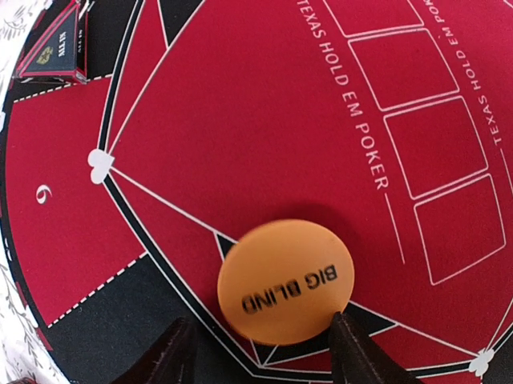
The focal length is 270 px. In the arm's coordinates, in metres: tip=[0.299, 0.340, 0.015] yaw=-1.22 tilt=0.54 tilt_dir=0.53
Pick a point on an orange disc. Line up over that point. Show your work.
Orange disc: pixel (287, 276)
Spot straight below the gripper: (261, 330)
Offset right in the image ≈ 0.010 m
Offset up in the image ≈ 0.023 m
Image right, in the arm's axes = (cos(yaw), sin(yaw)) = (cos(-1.22), sin(-1.22)) = (0.344, -0.939)
Image up, in the arm's axes = (-sin(yaw), cos(yaw)) = (0.939, 0.344)
Move = offset right × image right + offset up × image up = 0.010 × (0.344, -0.939) + 0.023 × (0.939, 0.344) = (0.025, -0.001) m
Goal = tip + move = (0.299, 0.340) + (0.025, -0.001) = (0.324, 0.339) m
Distance to move = √(0.025² + (-0.001)²) = 0.025 m
Lined up to begin with (within 0.02 m)? 0.025 ≥ 0.02, so no
